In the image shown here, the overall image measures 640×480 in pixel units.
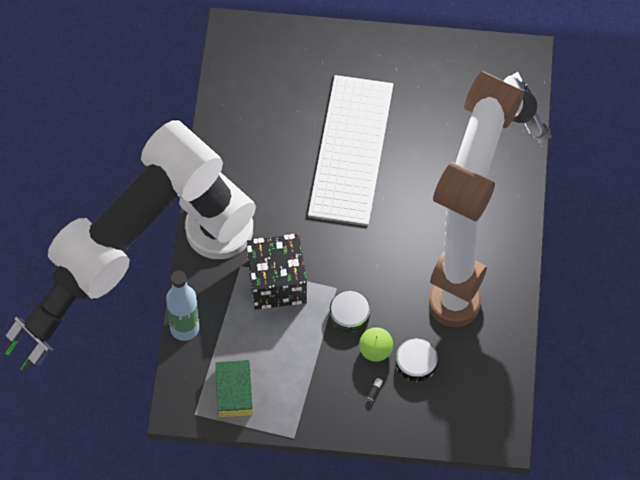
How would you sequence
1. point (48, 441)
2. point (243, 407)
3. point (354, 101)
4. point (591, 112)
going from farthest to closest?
point (591, 112) > point (48, 441) > point (354, 101) > point (243, 407)

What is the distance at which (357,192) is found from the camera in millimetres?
4497

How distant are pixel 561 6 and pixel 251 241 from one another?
1.525 meters

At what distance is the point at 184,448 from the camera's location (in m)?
4.916

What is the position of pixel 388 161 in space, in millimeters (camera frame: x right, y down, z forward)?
(149, -171, 4553)

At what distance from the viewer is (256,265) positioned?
4324 mm

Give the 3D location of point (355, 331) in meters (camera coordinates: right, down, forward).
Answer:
(0.074, 0.190, 4.352)

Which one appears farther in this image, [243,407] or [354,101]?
[354,101]

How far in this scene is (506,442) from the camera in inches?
167.16

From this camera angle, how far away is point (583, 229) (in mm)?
5196

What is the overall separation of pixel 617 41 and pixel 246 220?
1.498 meters

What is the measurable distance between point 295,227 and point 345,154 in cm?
20.4

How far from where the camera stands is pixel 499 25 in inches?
215.72

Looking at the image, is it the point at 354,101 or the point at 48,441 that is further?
the point at 48,441

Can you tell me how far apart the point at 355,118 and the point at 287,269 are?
0.445 metres

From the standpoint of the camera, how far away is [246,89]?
4.638 metres

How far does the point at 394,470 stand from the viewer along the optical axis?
489.3 cm
